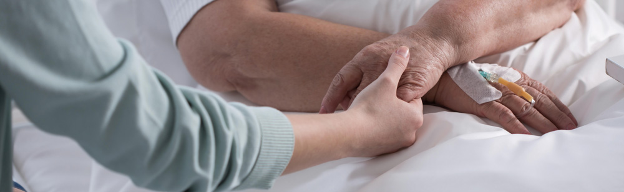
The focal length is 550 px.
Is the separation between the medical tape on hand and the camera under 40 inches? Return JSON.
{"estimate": true}
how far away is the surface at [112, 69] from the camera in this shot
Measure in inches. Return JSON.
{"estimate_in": 13.0}
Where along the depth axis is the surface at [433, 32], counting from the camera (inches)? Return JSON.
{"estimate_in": 24.2}
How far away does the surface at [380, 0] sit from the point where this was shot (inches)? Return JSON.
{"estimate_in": 27.5}
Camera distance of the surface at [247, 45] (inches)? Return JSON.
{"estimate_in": 27.9}
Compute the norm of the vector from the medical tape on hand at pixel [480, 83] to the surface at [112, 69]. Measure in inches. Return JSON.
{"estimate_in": 16.2}
